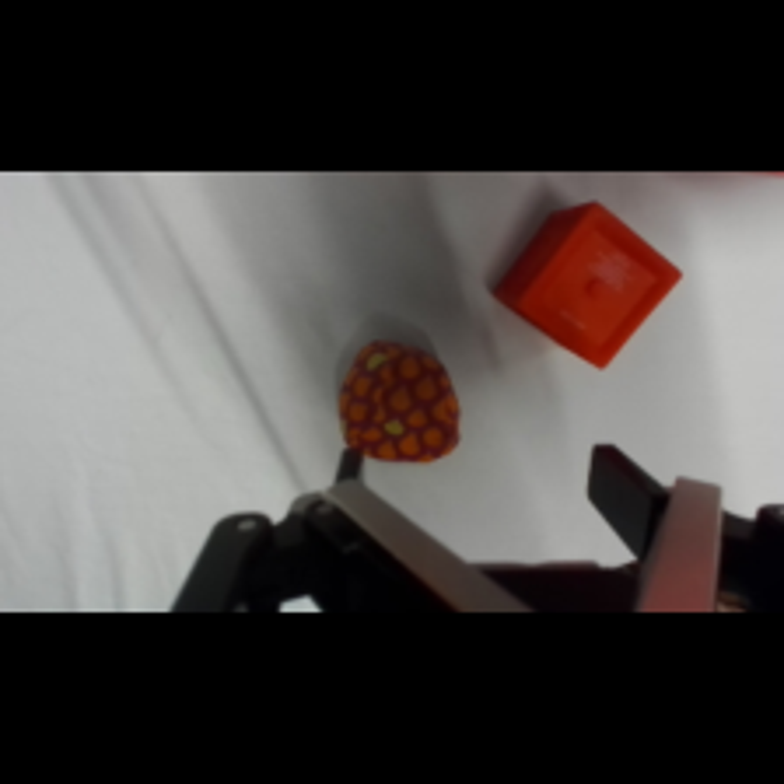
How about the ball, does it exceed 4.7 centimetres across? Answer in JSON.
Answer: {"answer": true}
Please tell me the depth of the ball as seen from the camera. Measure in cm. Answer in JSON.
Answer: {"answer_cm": 21.7}
